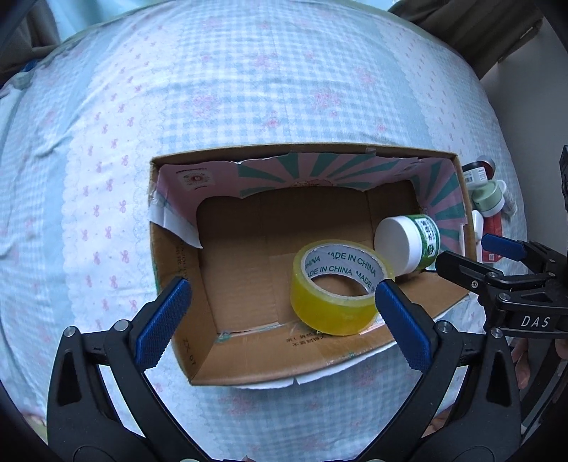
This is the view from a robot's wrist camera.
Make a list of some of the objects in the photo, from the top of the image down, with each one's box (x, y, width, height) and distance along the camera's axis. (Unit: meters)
- cardboard box: [151, 144, 317, 241], 0.211 m
- white and green jar: [374, 214, 66, 62], 0.191 m
- yellow tape roll: [290, 240, 104, 95], 0.156 m

